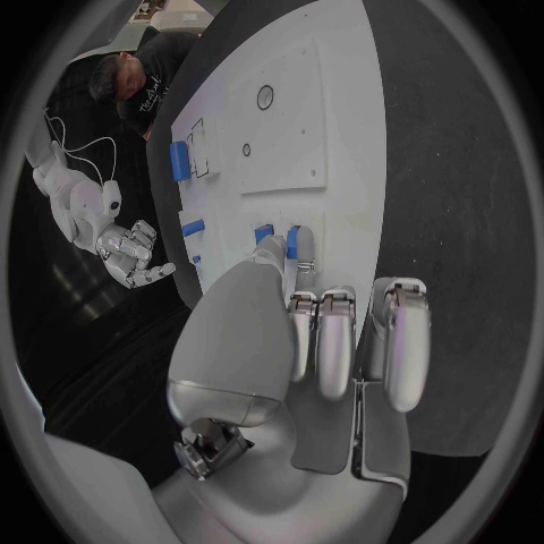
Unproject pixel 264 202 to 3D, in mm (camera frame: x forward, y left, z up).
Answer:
(169, 11, 65)

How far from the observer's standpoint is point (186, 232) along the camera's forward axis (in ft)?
0.73

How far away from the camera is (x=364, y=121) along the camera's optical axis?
0.276 ft

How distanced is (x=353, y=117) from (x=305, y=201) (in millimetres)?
75

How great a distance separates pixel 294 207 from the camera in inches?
5.55

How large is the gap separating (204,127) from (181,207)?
223 millimetres

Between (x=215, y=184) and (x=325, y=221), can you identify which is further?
(x=215, y=184)

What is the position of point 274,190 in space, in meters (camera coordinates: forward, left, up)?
(0.156, -0.001, 0.070)

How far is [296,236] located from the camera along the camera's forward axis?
13.4cm

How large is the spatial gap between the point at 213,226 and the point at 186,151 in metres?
0.13

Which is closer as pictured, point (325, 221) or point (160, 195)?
point (325, 221)

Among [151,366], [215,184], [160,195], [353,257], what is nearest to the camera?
[353,257]

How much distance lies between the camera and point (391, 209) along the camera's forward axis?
0.322 ft

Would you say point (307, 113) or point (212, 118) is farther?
point (212, 118)

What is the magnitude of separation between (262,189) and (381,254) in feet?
0.42

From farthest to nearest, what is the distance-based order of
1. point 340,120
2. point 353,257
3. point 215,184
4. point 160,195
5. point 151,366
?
point 151,366, point 160,195, point 215,184, point 353,257, point 340,120

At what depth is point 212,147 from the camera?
0.576 ft

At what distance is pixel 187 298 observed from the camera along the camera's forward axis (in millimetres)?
574

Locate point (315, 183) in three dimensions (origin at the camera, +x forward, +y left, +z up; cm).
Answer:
(12.1, -3.6, 6.2)

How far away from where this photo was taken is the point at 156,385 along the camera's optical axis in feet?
1.76

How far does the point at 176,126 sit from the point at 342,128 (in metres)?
0.34

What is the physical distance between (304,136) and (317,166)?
2.5 centimetres

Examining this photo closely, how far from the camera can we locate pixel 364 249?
12.2cm
